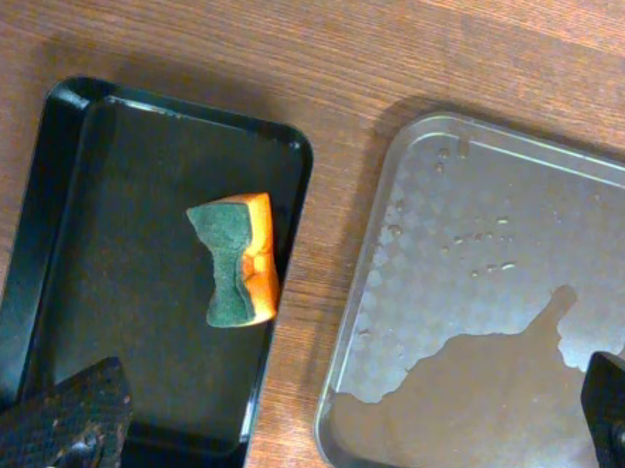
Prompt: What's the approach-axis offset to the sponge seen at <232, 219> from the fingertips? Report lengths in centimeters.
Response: 21.8

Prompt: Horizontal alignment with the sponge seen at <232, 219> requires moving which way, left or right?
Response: left

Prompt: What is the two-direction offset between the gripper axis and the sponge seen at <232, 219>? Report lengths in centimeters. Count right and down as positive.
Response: -8.9, 7.0

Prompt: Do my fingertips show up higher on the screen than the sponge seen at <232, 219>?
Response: no

